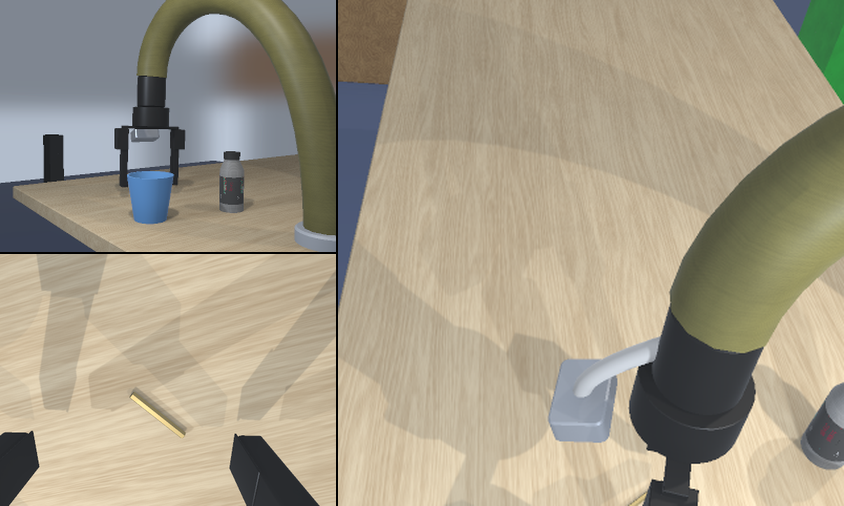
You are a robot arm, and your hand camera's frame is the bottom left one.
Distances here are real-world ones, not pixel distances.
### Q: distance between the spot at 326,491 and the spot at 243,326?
13.2 cm

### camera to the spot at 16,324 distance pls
10.9 cm

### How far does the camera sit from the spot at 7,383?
11.9 cm

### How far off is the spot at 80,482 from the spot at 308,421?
15.3 cm

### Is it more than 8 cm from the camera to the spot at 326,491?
Yes

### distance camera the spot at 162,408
12.5 cm

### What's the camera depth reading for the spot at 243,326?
11.0 cm

